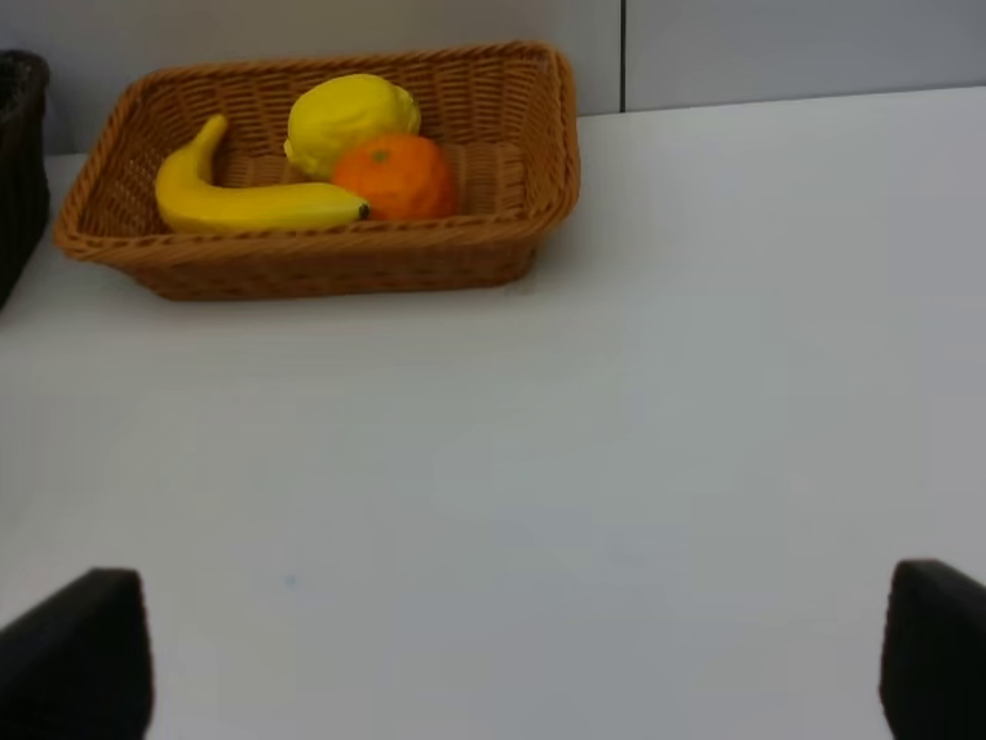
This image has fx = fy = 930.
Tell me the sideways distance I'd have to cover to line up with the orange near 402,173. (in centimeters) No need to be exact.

left by 5 centimeters

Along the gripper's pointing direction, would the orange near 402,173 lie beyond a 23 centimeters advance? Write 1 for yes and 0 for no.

1

